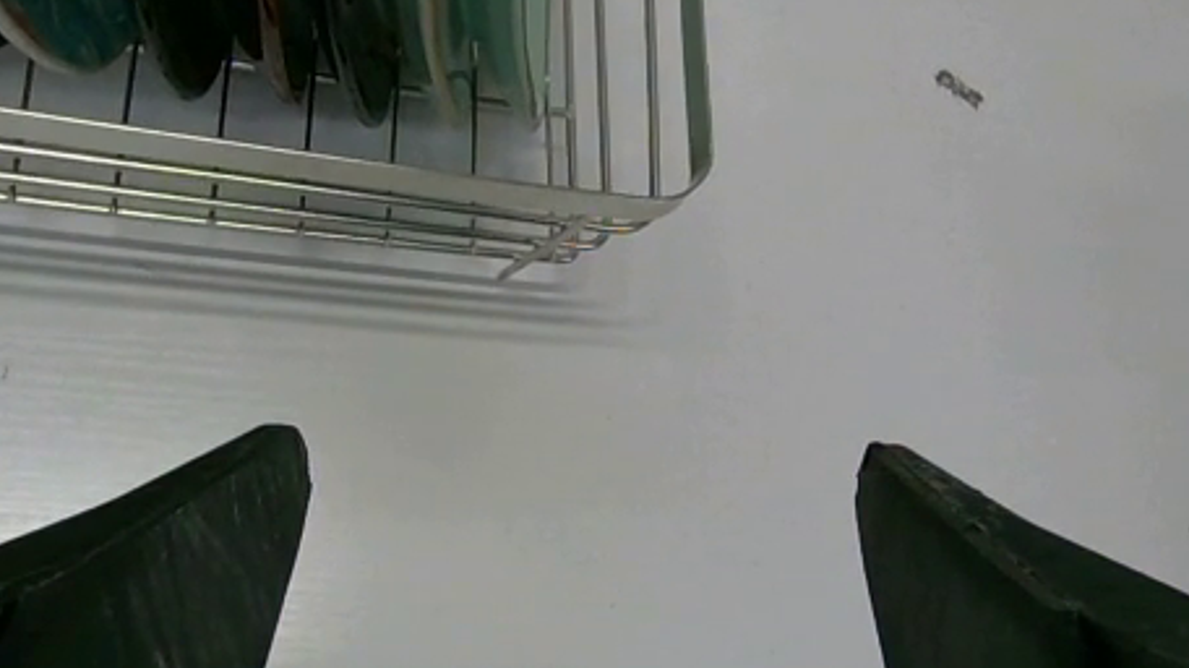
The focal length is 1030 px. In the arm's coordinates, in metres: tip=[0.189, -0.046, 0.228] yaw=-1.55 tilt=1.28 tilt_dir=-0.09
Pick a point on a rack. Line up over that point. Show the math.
Rack: at (504, 189)
Where the gripper would land: (357, 614)
Offset right in the image: about 0.017 m
Offset up in the image: about 0.113 m
Image right, in the arm's axes = (cos(yaw), sin(yaw)) = (cos(-1.55), sin(-1.55)) = (0.021, -1.000)
Image up, in the arm's axes = (-sin(yaw), cos(yaw)) = (1.000, 0.021)
Move = offset right * image right + offset up * image up = 0.017 * (0.021, -1.000) + 0.113 * (1.000, 0.021) = (0.113, -0.015) m
Target = tip + move = (0.189, -0.046) + (0.113, -0.015) = (0.302, -0.061) m
Length of the move = sqrt(0.113^2 + (-0.015)^2) = 0.114 m
Already lined up (within 0.02 m)? 0.114 >= 0.02, so no
